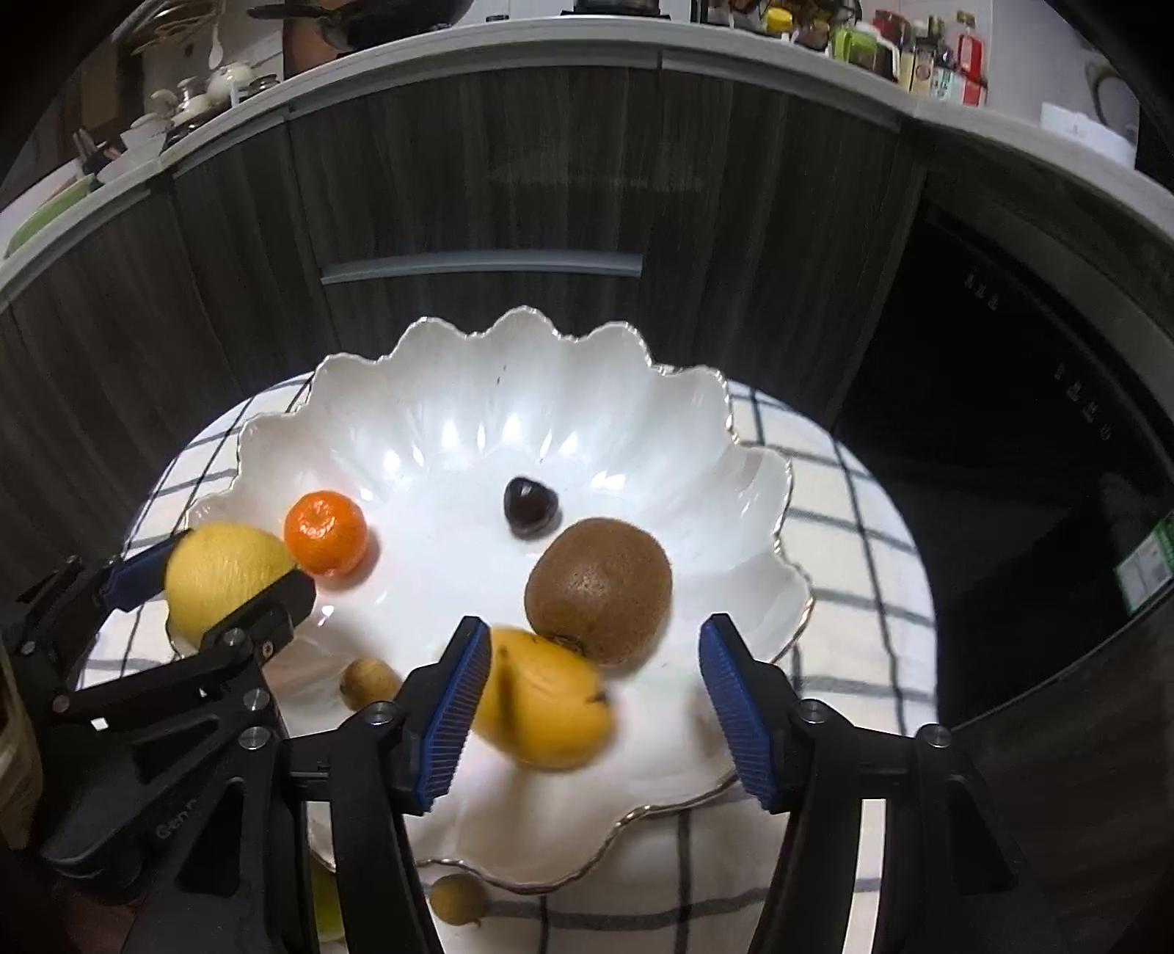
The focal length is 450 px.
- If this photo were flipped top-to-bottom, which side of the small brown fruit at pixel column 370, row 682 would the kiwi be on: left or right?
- right
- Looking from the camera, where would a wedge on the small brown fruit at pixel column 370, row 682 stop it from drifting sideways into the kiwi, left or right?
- right
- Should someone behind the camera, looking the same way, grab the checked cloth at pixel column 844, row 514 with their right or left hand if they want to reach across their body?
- left
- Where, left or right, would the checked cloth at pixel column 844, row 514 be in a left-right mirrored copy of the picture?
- left
